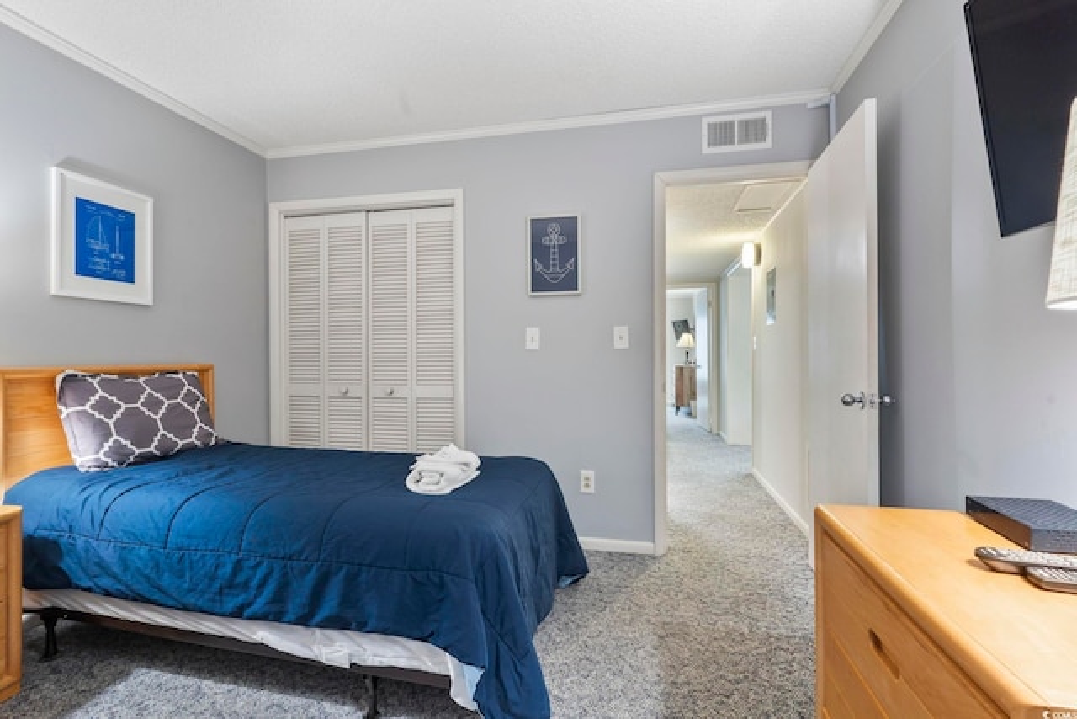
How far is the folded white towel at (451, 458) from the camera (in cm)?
195.6
